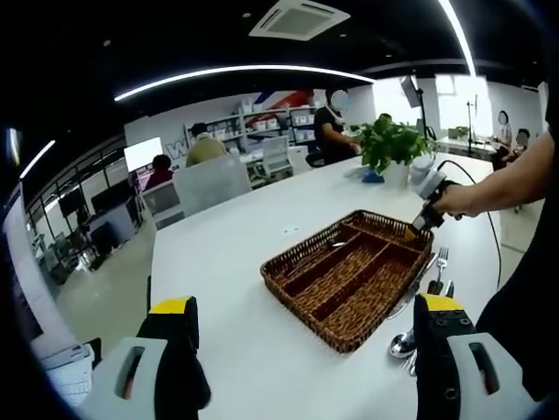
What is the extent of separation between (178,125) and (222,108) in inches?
47.29

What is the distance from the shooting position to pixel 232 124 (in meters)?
4.570

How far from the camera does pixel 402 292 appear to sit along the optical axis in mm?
277

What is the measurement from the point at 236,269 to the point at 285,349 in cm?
27.5

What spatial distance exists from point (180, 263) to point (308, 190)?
68.3 centimetres

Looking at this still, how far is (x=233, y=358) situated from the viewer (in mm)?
247

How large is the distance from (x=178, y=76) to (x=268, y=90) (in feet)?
8.008

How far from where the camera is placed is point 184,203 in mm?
1030

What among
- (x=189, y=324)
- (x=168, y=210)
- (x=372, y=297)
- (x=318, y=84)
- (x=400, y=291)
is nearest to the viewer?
(x=189, y=324)

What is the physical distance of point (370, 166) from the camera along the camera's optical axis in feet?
2.626

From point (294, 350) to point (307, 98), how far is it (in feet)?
19.779

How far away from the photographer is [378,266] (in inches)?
14.27

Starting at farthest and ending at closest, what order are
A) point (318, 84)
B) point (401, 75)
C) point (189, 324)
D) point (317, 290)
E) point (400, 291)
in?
1. point (318, 84)
2. point (401, 75)
3. point (317, 290)
4. point (400, 291)
5. point (189, 324)

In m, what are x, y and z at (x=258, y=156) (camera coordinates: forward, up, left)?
(3.136, 0.891, 0.352)

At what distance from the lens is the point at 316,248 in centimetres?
48.2

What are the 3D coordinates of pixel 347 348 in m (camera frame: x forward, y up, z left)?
(0.221, -0.207, -0.097)

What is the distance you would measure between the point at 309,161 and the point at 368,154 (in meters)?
1.269

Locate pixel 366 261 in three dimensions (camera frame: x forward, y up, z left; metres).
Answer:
(0.398, -0.118, -0.196)

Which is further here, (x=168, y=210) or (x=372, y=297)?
(x=168, y=210)

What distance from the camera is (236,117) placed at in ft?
14.878

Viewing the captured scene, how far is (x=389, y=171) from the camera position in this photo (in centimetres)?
79.8

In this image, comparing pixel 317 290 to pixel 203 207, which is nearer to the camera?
pixel 317 290

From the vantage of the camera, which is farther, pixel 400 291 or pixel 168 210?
pixel 168 210
